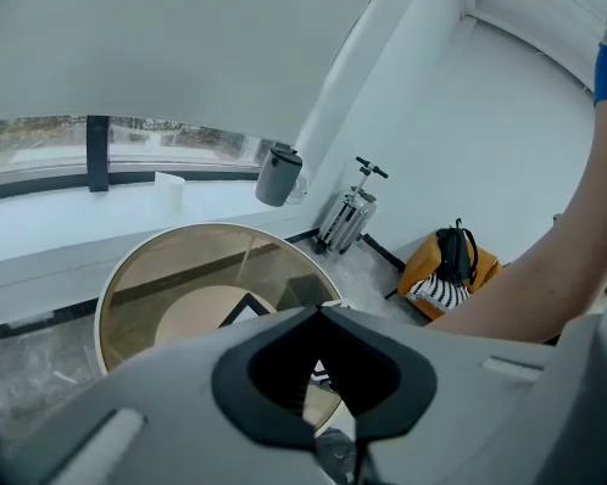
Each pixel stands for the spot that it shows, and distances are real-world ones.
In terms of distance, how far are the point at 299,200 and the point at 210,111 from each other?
65.7cm

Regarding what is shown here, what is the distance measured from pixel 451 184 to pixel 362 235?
1093 mm

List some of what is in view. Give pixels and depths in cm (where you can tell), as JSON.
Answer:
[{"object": "orange bag", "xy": [422, 263], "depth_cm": 118.1}, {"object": "table", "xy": [131, 274]}, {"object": "folded trolley", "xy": [349, 212], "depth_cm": 127.6}]

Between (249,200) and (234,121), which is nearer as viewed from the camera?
(234,121)

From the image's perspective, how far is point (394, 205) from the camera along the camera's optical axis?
1.763 m

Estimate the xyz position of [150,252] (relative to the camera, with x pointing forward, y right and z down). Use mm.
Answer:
(430, -412, 39)

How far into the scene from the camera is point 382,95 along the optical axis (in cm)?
86.6

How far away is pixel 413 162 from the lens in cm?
151.7

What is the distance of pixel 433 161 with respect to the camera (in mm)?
1413

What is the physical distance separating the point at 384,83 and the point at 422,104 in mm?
914

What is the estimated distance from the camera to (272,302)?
79.3 centimetres

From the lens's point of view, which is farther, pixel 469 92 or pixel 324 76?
pixel 469 92

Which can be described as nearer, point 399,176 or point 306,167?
point 306,167

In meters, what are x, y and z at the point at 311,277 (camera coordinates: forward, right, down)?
(0.679, 0.028, 0.128)

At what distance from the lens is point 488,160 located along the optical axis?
3.663ft

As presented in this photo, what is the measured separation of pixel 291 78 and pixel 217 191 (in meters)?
0.657

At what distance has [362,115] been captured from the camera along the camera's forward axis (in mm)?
888

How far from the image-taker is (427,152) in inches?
55.75
